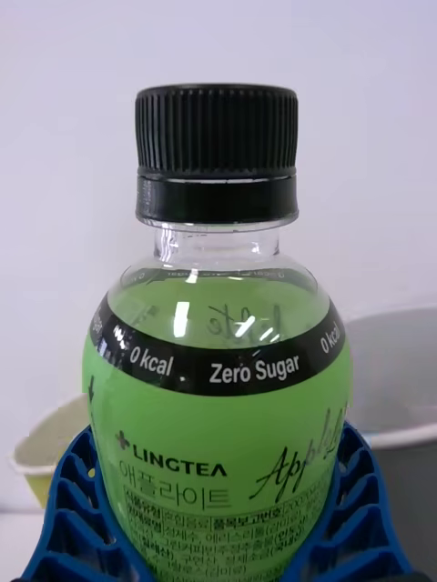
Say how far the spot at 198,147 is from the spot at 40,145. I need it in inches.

16.1 in.

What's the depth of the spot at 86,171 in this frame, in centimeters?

39.4 cm.

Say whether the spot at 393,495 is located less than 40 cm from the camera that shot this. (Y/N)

Y.

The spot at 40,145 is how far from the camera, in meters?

0.403 m.

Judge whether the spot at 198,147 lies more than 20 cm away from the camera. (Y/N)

N.

